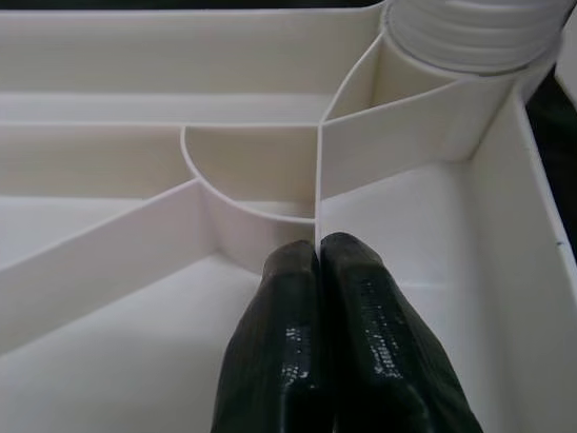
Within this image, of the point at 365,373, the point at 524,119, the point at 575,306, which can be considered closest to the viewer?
the point at 365,373

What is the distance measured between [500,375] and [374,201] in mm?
69

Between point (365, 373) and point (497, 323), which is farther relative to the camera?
point (497, 323)

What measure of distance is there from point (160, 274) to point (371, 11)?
12.8 centimetres

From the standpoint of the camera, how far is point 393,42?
15.3cm

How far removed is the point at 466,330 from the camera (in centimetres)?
12.9

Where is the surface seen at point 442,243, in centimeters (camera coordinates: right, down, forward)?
(5.3, 0.9, 14.7)

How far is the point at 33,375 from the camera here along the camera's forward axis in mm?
135

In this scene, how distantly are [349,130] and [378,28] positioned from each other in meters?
0.056

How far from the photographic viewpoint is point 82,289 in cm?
13.7

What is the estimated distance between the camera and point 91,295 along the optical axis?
0.461 feet

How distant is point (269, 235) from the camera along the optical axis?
0.125 meters

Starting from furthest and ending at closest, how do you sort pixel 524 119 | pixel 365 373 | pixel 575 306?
1. pixel 524 119
2. pixel 575 306
3. pixel 365 373

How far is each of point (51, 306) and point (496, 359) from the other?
13.8 cm

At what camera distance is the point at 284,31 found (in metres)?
0.187

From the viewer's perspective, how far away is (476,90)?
0.142 m

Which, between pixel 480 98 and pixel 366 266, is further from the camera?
pixel 480 98

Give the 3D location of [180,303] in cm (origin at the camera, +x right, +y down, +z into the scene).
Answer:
(-3.7, 3.0, 14.4)

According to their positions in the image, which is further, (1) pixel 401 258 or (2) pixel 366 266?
(1) pixel 401 258

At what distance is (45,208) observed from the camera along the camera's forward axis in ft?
0.581

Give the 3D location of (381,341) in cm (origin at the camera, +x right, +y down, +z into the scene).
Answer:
(1.3, 1.7, 5.9)

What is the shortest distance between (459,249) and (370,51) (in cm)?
7.8

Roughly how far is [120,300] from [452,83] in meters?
0.133
